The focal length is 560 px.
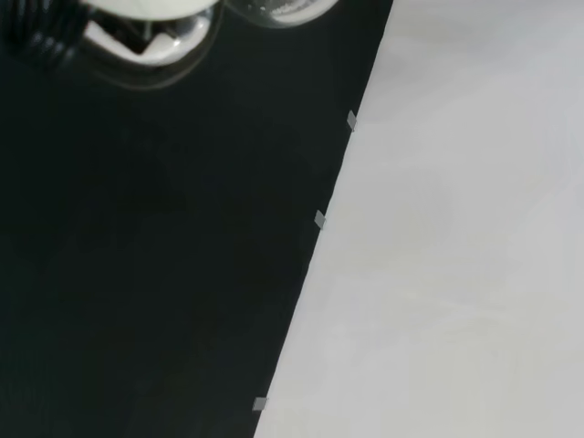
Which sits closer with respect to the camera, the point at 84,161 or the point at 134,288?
the point at 84,161

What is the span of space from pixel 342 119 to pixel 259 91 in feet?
0.92

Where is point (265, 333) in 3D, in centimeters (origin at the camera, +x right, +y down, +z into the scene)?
(-3.8, 15.1, 73.7)

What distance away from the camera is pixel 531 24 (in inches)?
32.65

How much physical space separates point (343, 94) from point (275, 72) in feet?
0.76

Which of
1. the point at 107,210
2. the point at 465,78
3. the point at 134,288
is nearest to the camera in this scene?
the point at 107,210

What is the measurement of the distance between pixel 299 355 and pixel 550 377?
1.058 ft

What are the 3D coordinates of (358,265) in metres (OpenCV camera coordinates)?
(0.092, 0.066, 0.808)

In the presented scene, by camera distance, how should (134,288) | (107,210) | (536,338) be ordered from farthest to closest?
(536,338) → (134,288) → (107,210)

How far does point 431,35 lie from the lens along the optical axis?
0.90 metres

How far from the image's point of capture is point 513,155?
76.8 cm

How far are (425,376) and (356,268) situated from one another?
0.18 metres

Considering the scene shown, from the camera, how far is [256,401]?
0.75 meters

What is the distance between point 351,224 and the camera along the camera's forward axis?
0.84 m

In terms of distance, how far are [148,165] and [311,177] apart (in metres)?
0.36

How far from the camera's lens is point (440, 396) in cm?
69.4

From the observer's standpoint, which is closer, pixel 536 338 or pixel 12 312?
pixel 12 312

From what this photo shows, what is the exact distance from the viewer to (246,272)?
644mm

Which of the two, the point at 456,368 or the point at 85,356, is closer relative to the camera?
the point at 85,356

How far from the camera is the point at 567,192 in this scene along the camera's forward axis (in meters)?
0.72

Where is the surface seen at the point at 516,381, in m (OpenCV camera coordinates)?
(0.262, 0.192, 0.665)

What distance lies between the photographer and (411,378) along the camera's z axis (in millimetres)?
717

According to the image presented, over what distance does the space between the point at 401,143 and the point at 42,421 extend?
2.046 feet
